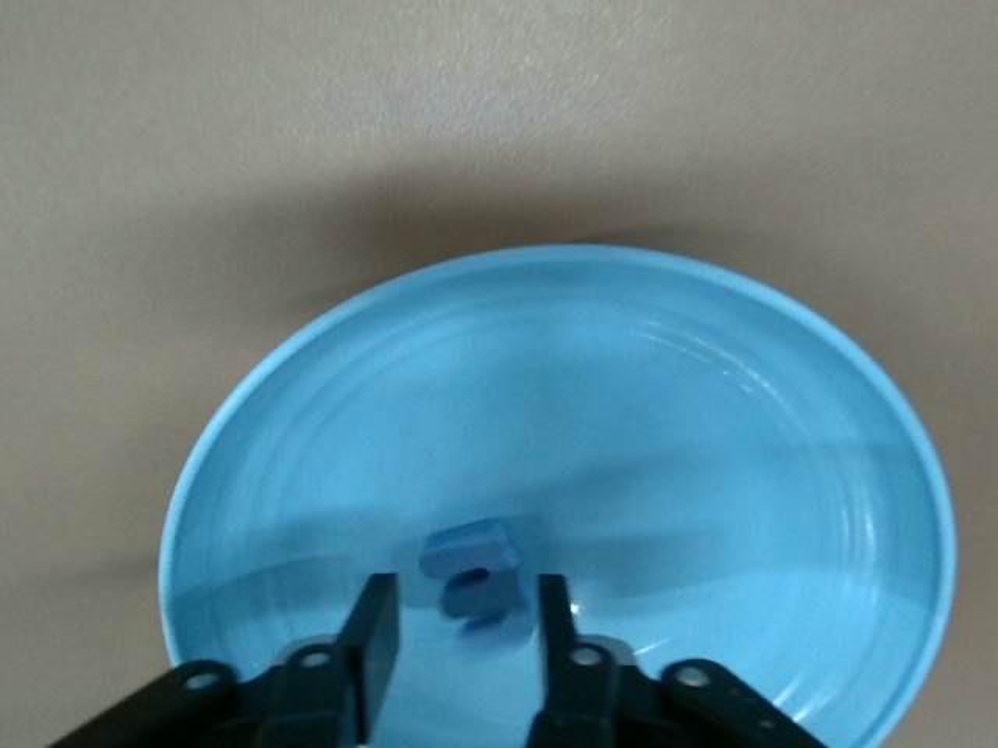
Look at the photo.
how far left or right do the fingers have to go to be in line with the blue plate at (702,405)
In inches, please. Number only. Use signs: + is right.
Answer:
2.3
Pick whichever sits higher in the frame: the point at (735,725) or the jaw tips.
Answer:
the jaw tips
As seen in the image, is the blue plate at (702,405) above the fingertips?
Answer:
yes
